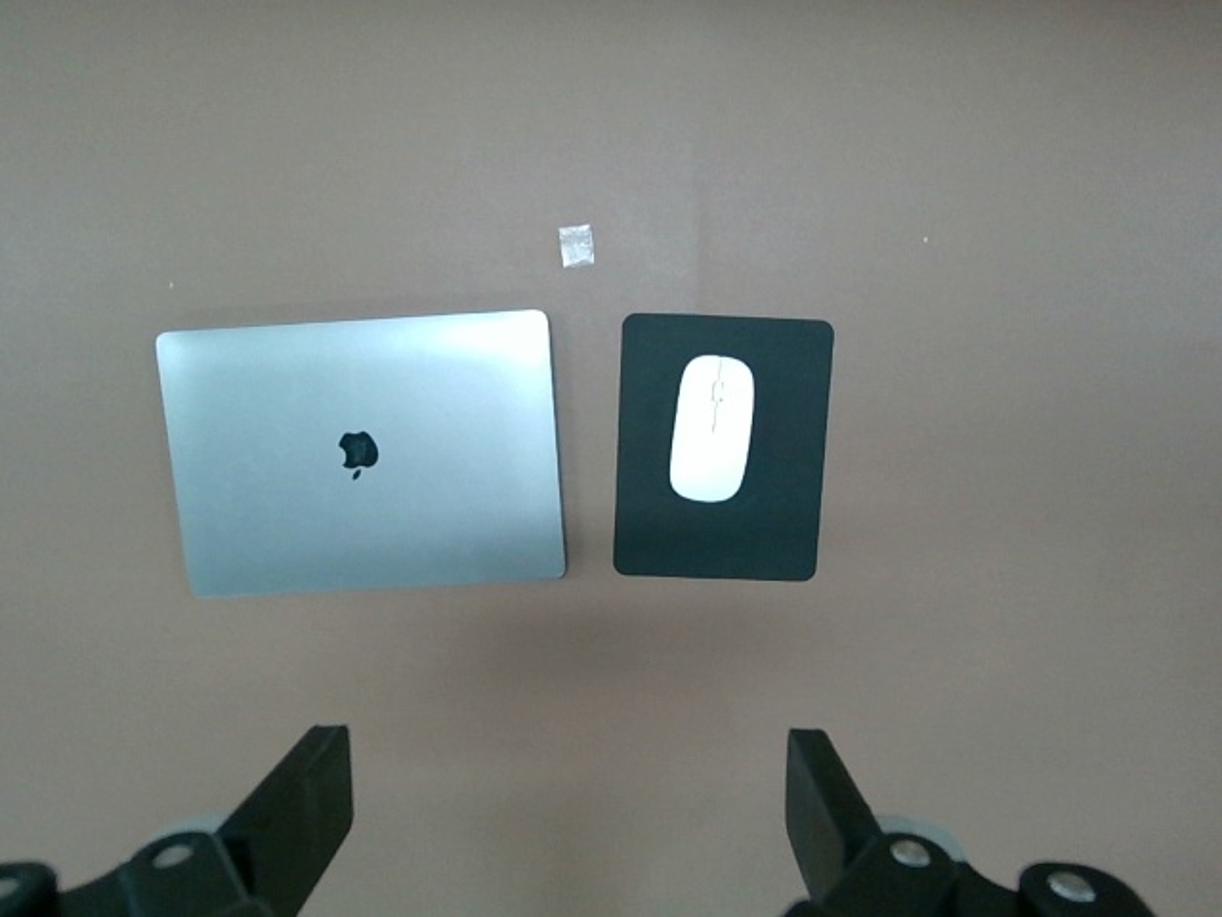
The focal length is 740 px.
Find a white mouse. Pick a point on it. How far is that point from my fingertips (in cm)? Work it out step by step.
Where the fingertips would meet: pixel (570, 746), depth ≈ 16.4 cm
White mouse: pixel (715, 409), depth ≈ 57.6 cm
Forward = object depth - fingertip depth = 57.6 - 16.4 = 41.2 cm
Right of the fingertips ≈ 8.7 cm
Down from the fingertips ≈ -10.7 cm
Straight-line distance = √(forward² + right² + down²) = √(41.2² + 8.7² + (-10.7)²) = 43.4 cm
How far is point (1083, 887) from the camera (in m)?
0.09
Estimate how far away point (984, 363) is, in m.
0.57
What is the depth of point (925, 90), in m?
0.54
